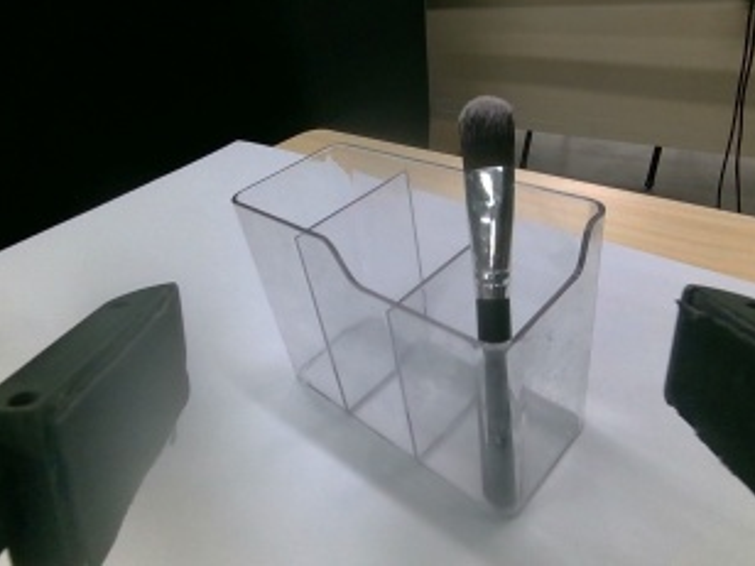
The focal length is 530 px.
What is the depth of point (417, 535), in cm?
19.0
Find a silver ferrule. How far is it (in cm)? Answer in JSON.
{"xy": [486, 180], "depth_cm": 18.0}
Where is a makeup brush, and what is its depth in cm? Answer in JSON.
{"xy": [486, 118], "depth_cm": 17.8}
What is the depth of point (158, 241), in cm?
41.3
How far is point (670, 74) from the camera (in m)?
1.21
